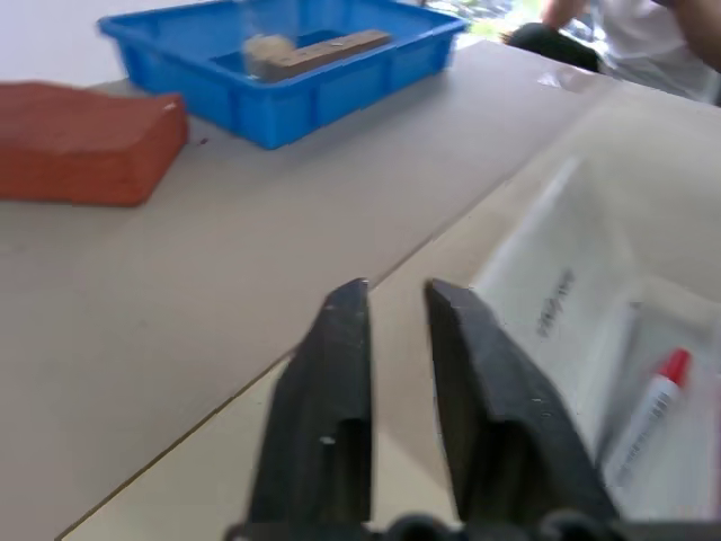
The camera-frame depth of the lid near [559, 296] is 21.3 cm.
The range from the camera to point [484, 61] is 64.0 cm.
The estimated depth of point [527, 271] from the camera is 19.7 cm.
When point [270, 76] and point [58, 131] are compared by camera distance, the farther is point [270, 76].
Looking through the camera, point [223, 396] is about 21.5 cm away.
